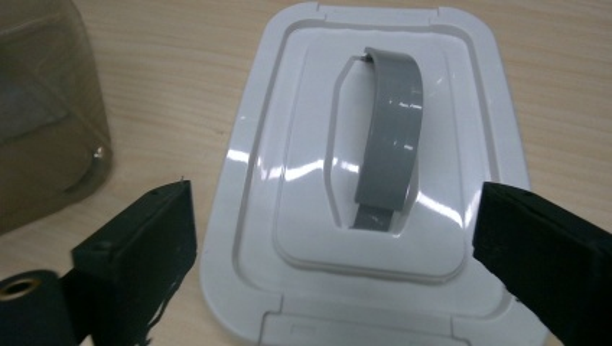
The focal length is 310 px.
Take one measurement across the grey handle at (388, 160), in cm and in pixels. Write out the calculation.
Real span ≈ 10.0 cm
Endpoints: (383, 231), (396, 53)
Span in the image = √((396 - 383)² + (231 - 53)²) = 178 px
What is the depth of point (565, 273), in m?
0.065
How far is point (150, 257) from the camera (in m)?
0.070
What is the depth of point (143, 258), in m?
0.067
